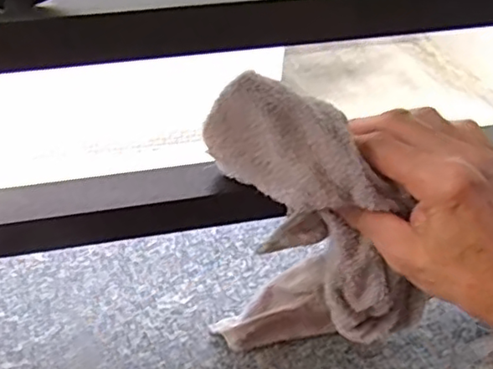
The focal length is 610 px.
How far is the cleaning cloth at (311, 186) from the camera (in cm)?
42.0
